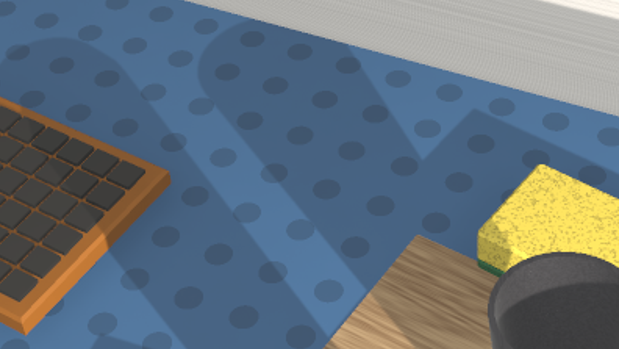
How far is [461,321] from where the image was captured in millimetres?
769

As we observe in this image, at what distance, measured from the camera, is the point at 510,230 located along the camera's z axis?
773mm

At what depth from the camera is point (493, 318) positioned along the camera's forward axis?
0.637m

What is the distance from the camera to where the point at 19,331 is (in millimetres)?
782

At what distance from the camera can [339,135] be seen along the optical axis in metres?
0.875

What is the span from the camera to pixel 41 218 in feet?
2.692
